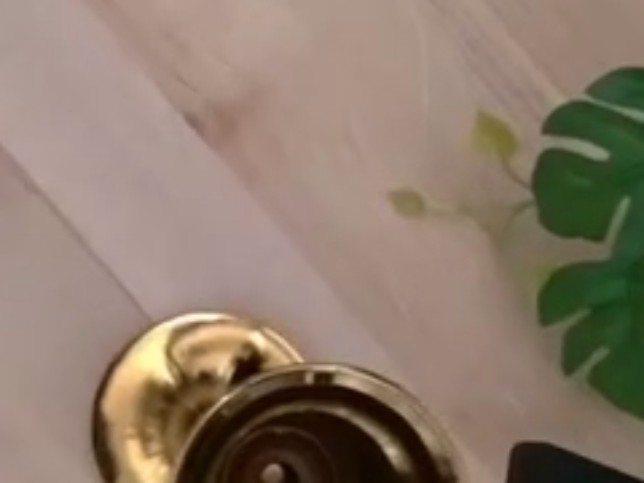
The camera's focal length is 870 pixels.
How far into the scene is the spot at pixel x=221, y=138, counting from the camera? 264mm.
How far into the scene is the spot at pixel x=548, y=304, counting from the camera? 252mm.
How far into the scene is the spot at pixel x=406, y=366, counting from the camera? 264mm.
